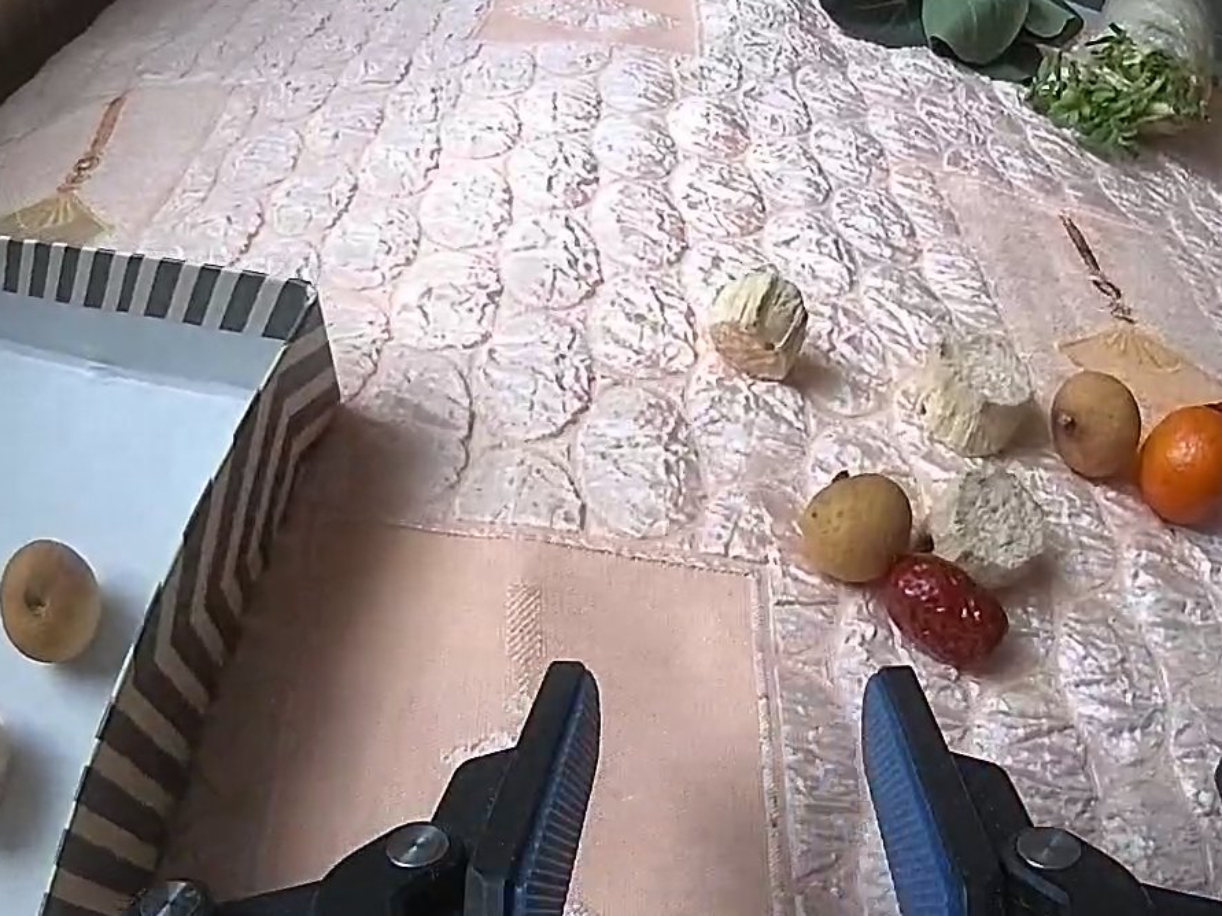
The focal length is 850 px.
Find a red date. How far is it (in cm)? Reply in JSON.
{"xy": [938, 606], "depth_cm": 17.0}
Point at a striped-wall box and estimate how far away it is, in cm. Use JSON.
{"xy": [107, 302], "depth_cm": 16.7}
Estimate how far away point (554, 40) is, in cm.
32.2
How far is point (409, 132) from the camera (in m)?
0.265
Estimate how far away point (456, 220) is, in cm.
24.0
